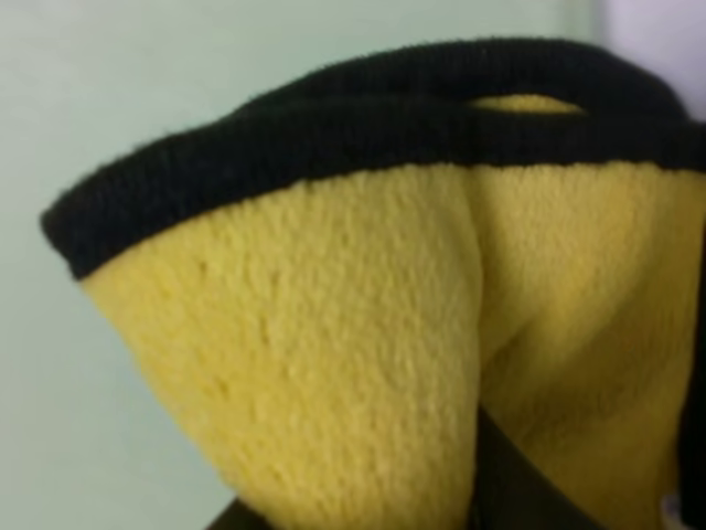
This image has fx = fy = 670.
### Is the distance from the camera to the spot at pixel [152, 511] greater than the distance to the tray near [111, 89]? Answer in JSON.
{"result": true}

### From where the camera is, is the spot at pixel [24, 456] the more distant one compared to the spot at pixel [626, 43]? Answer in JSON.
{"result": true}

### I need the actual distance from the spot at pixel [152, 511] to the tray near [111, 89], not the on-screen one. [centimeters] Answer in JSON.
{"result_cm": 12.9}

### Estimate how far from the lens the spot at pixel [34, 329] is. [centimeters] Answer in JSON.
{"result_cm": 19.5}

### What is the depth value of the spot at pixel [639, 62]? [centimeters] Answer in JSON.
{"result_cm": 16.6}

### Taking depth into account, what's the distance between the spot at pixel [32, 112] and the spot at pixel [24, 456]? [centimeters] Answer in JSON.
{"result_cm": 10.6}

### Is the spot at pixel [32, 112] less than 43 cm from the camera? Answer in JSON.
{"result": true}

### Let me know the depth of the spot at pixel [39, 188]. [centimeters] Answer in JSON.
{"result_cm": 18.1}

